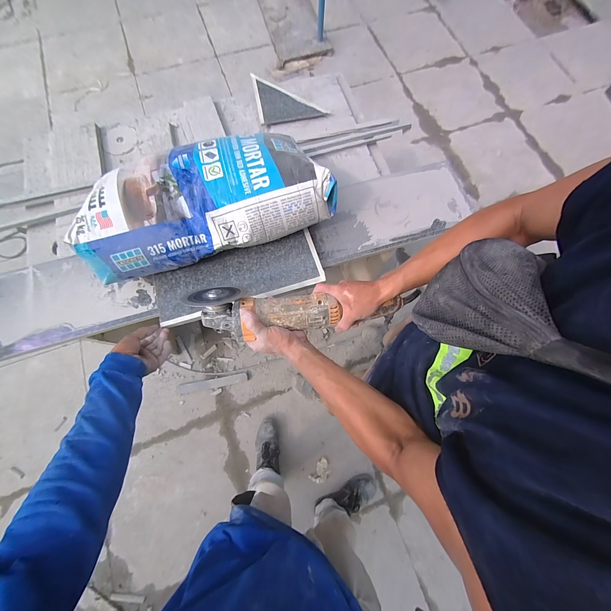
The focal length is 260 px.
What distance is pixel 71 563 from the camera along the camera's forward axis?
27.7cm

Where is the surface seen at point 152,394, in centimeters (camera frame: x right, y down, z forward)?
(-71.6, 41.9, 121.2)

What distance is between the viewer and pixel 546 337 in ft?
0.605

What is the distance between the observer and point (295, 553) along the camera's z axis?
1.321 ft

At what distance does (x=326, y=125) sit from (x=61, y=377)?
1.543 metres

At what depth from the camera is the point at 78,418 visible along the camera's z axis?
0.377 m

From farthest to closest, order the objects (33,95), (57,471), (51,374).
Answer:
1. (33,95)
2. (51,374)
3. (57,471)

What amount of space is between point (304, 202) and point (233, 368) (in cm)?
96.9

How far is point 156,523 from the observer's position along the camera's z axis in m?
1.072

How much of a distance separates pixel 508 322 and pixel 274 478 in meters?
1.033

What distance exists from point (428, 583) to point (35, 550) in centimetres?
145.0

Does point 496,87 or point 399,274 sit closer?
point 399,274

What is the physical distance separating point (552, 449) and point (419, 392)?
0.699 feet

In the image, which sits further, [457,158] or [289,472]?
[457,158]

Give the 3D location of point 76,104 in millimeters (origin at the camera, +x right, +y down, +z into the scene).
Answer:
(-1439, -1265, 1625)

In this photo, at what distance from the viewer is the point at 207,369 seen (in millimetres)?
1251

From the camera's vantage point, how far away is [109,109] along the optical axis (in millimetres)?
1658

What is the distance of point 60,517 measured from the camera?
0.962 feet

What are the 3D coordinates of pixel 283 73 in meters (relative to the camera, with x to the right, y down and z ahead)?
(-0.154, -1.608, 1.790)

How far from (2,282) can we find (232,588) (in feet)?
2.508

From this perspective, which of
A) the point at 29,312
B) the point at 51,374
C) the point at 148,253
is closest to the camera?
the point at 148,253

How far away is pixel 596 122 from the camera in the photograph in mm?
1685

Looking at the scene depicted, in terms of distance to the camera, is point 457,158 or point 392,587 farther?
point 457,158
